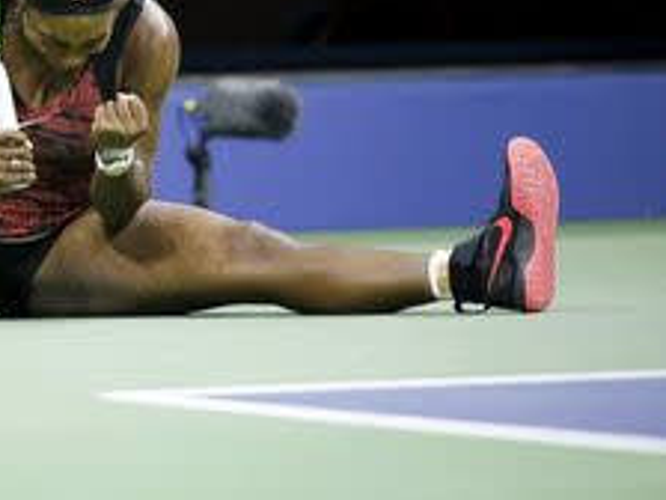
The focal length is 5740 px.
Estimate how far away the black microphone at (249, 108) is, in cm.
1640.6
